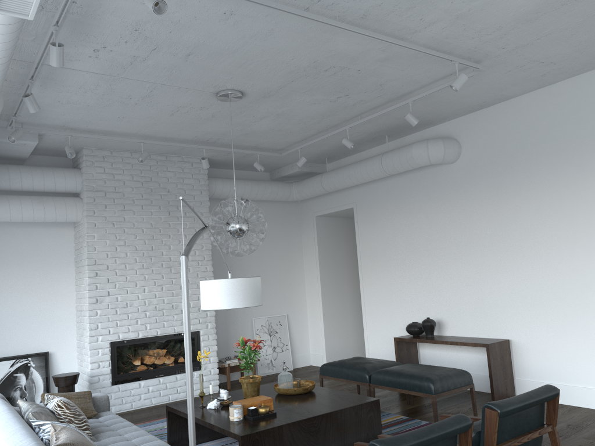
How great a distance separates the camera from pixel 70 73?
420 centimetres

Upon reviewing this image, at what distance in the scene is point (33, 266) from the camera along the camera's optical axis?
6346mm

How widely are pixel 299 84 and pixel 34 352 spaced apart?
4525 millimetres

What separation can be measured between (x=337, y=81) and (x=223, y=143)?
7.48ft

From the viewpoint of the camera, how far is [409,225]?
6829 millimetres

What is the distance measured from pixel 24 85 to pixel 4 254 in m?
2.66

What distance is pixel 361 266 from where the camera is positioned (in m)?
7.59

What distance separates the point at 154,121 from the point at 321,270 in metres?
3.93

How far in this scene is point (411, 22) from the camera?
3.75m

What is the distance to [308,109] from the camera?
551 cm

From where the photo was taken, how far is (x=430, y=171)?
654cm

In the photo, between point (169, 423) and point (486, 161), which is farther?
point (486, 161)

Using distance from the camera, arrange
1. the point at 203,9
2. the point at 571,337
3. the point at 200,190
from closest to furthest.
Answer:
1. the point at 203,9
2. the point at 571,337
3. the point at 200,190

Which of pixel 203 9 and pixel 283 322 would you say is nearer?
pixel 203 9

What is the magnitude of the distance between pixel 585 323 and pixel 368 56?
3308 millimetres

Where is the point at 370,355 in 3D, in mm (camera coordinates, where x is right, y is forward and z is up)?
(1050, 7416, -1911)

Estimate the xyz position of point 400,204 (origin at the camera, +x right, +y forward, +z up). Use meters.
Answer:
(1.39, 6.96, 0.25)

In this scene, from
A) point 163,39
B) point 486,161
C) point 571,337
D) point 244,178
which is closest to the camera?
point 163,39

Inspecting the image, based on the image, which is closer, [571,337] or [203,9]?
[203,9]

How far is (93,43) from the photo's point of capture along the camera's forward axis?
12.2 feet

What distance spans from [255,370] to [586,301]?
15.6 ft

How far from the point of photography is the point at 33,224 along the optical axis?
6403mm

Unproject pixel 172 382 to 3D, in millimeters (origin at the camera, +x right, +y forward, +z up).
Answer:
(-1596, 6569, -2033)
